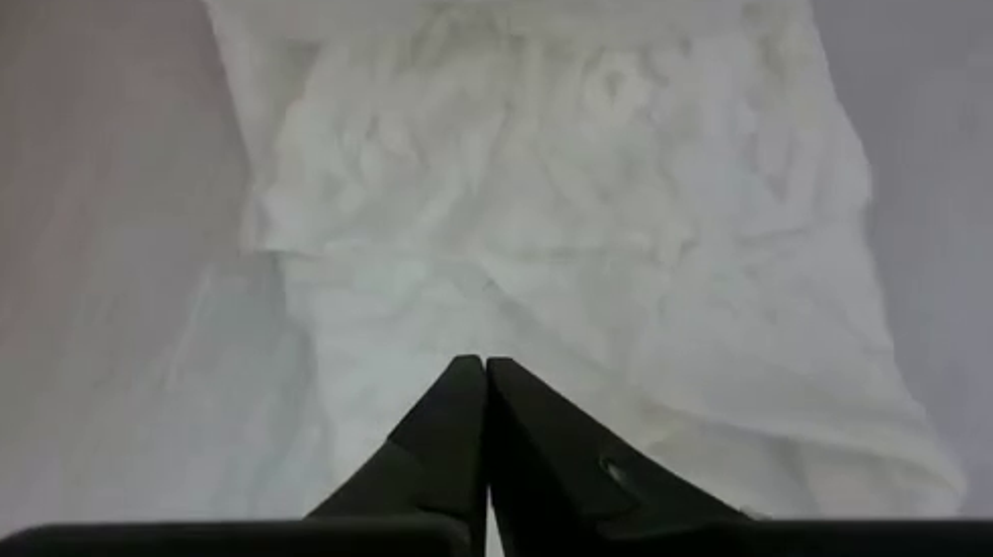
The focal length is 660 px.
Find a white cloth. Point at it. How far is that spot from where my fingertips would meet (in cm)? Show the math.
Where the fingertips would meet: at (482, 390), depth ≈ 11.0 cm
White cloth: at (566, 205), depth ≈ 25.2 cm
Ahead = object depth - fingertip depth = 25.2 - 11.0 = 14.2 cm
Right of the fingertips ≈ 4.6 cm
Down from the fingertips ≈ -4.6 cm
Distance = √(ahead² + right² + down²) = √(14.2² + 4.6² + (-4.6)²) = 15.6 cm
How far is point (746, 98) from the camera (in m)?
0.254
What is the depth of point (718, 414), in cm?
23.4
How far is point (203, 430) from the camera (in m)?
0.251
